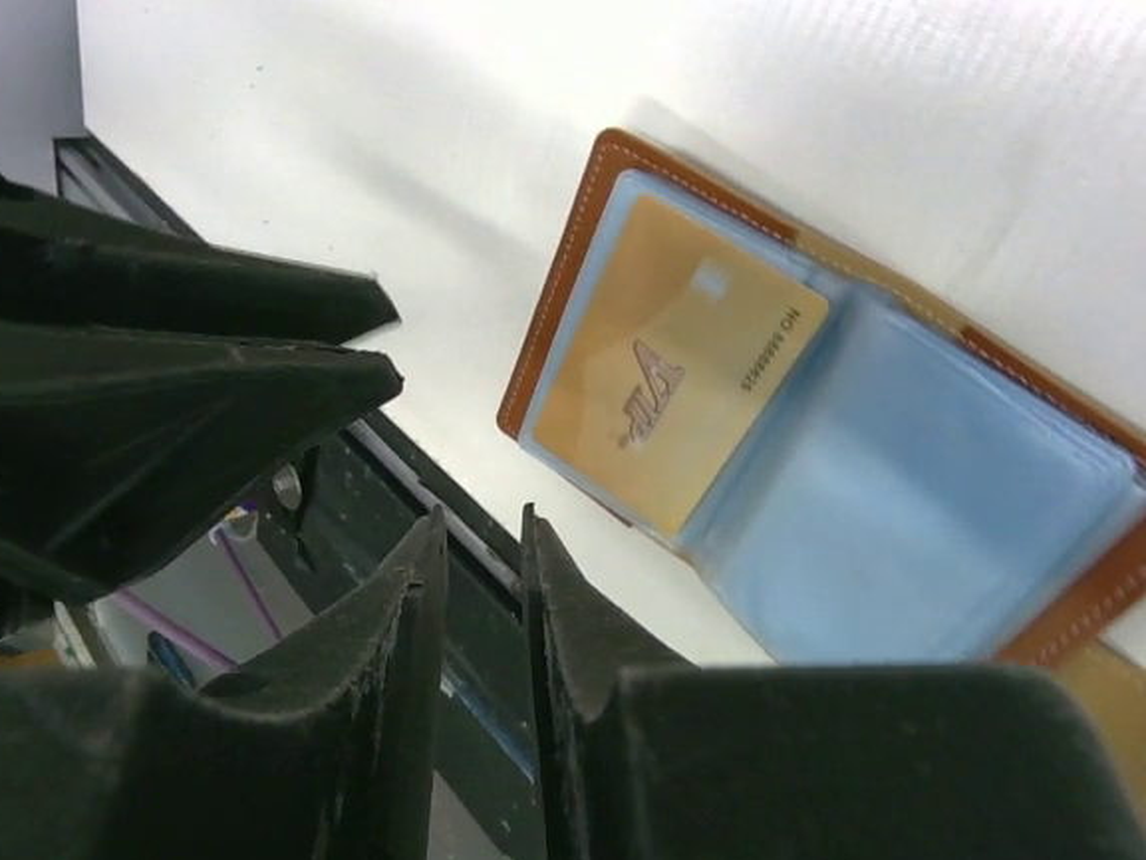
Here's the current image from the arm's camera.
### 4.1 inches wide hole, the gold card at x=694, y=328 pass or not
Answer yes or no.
yes

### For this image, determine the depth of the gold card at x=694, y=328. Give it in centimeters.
19.9 centimeters.

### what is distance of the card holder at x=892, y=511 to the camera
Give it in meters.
I'd say 0.180 meters.

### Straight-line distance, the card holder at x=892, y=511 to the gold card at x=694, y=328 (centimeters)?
Just about 6.4 centimeters.

